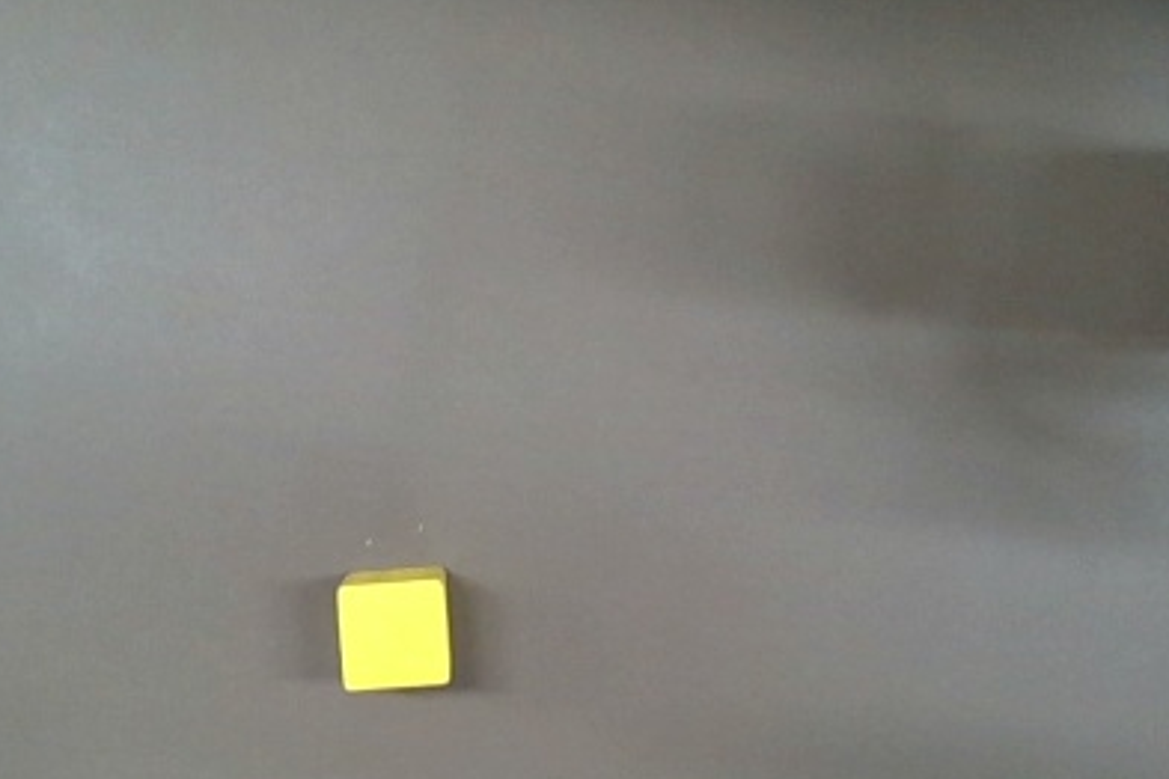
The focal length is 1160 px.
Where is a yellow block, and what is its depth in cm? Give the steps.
Location: (394, 611)
Opposite edges: (391, 573), (399, 688)
Size in the image = sqrt((399 - 391)^2 + (688 - 573)^2) = 115 px
True size ≈ 5.3 cm
Depth = focal length * true size / size in the image = 1160 * 5.3 / 115 = 53.5 cm
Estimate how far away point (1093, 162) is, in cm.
56.8
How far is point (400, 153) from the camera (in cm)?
57.1
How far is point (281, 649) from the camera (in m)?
0.58
